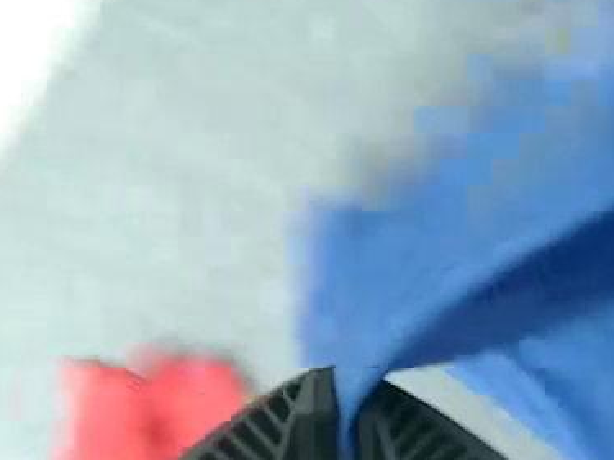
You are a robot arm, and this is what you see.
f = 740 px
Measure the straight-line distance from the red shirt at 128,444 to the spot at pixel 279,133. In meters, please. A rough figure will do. 0.16 meters
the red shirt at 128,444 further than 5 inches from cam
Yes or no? yes
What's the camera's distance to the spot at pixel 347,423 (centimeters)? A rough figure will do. 12 centimeters
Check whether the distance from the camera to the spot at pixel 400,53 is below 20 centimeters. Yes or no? no
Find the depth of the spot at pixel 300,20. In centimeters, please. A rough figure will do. 35 centimeters
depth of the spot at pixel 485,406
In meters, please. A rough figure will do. 0.27 meters
